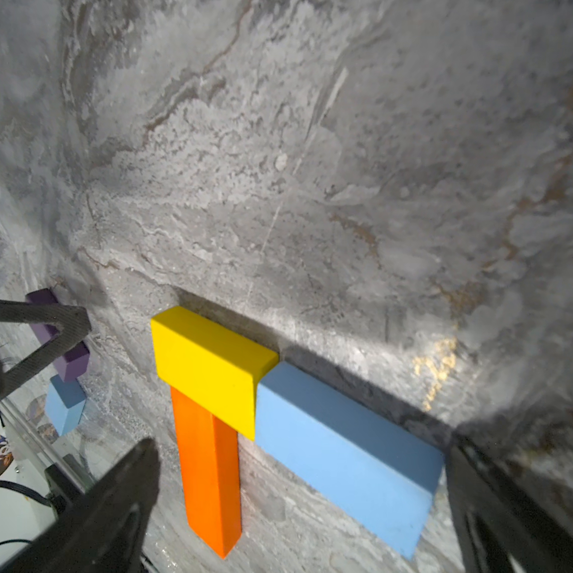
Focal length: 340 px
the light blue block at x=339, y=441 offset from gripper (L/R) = 0.9 centimeters to the right.
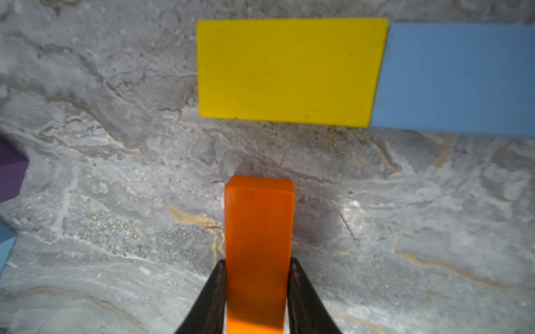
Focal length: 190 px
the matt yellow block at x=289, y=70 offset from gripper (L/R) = 0.9 centimeters to the right.
